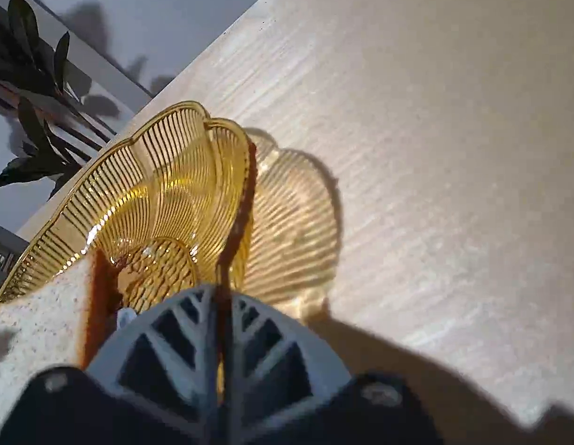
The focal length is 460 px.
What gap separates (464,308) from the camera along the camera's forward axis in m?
0.112

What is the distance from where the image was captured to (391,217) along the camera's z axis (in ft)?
0.460

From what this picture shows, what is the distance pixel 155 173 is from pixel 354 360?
128mm

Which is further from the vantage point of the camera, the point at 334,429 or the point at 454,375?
the point at 454,375

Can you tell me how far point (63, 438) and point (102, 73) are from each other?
1687 mm

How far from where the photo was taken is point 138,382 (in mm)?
79

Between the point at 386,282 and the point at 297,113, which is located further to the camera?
the point at 297,113

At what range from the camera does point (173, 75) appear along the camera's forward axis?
66.79 inches

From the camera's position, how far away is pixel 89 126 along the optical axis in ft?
4.940

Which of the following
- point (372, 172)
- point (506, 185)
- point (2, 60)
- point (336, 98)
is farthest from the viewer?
point (2, 60)

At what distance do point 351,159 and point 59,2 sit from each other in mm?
1697

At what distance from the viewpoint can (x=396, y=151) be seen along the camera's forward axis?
6.00 inches

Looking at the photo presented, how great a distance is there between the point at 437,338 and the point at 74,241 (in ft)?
0.598

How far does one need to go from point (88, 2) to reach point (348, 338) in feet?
5.606

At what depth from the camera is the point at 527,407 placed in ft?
0.301

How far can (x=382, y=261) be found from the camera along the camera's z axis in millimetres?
134

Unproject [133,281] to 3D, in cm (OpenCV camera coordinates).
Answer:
(-6.4, 2.6, 19.1)

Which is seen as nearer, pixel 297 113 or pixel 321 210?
pixel 321 210

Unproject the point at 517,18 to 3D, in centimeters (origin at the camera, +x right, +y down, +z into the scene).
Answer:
(7.7, -6.5, 14.4)

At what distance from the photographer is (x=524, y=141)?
122 millimetres

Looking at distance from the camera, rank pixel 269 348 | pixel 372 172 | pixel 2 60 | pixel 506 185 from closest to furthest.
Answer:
pixel 269 348
pixel 506 185
pixel 372 172
pixel 2 60

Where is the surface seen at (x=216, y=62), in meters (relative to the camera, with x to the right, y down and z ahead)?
(-0.048, -0.112, 0.314)

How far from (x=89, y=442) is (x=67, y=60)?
162.3cm
